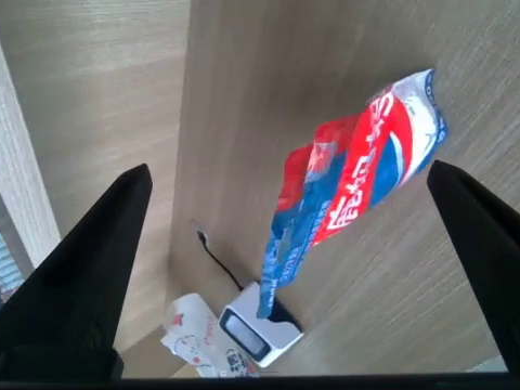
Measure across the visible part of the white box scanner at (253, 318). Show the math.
Real size ~ 10.0 cm
Edges: (235, 300), (285, 350)
Size in the image = sqrt((285 - 235)**2 + (350 - 300)**2) = 71 px
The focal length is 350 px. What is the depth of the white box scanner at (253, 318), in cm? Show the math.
Distance = focal length * real size / size in the image = 350 * 10.0 / 71 = 49.3 cm
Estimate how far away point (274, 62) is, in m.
0.36
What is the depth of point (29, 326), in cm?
6.6
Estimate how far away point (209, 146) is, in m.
0.51
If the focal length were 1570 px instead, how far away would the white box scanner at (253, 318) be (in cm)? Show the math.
Distance = focal length * real size / size in the image = 1570 * 10.0 / 71 = 221.1 cm
